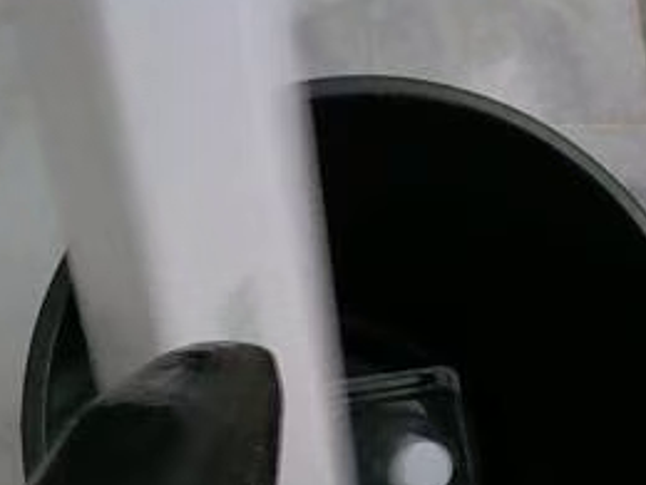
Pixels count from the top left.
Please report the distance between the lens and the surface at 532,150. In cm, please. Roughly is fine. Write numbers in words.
forty-six centimetres
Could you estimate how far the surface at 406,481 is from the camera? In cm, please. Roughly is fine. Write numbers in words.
sixty-five centimetres
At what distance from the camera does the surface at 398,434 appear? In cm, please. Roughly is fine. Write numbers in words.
sixty-seven centimetres
